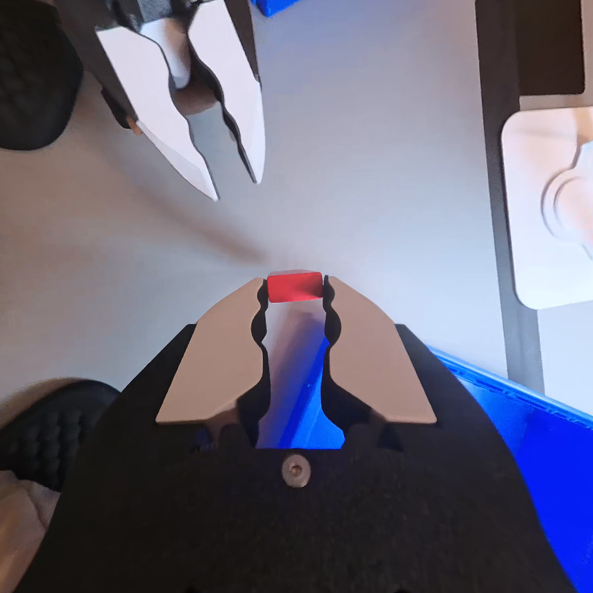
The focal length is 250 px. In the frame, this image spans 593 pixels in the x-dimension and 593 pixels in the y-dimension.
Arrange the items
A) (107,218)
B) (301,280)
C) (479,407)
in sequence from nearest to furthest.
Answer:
1. (479,407)
2. (301,280)
3. (107,218)

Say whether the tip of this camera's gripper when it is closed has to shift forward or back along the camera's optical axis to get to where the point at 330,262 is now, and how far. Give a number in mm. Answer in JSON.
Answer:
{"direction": "forward", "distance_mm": 122}

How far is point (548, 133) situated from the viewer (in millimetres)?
287

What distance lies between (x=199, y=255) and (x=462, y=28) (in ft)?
1.25

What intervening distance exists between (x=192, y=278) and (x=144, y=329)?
0.224ft

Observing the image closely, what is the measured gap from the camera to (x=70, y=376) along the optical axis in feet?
0.78

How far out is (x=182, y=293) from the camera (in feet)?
0.81

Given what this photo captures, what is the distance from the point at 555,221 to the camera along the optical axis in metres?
0.29

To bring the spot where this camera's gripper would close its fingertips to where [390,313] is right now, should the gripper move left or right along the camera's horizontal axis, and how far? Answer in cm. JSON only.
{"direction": "right", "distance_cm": 10.4}

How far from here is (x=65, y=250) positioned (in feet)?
0.77

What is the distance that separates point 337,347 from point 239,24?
0.19m

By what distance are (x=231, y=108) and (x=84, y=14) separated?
0.08 meters

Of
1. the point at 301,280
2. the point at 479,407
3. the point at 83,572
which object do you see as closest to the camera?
the point at 83,572

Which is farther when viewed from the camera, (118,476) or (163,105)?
(163,105)

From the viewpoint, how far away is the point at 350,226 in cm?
26.7

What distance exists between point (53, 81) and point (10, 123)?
50 millimetres

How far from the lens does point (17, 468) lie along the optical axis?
0.22 meters

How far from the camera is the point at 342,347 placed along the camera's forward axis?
84mm

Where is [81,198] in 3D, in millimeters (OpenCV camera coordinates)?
(-202, -92, 234)

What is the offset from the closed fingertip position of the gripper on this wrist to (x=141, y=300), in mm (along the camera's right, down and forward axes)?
(-152, 12, 99)

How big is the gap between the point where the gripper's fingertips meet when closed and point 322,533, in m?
0.11

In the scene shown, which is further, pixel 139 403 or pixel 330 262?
pixel 330 262

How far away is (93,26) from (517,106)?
399mm

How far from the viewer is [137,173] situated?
0.24 m

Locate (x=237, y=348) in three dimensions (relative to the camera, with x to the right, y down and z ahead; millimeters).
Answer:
(-20, 17, 83)

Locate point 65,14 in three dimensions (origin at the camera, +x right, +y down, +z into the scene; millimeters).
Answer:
(-115, -140, 123)

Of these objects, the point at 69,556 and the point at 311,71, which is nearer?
the point at 69,556
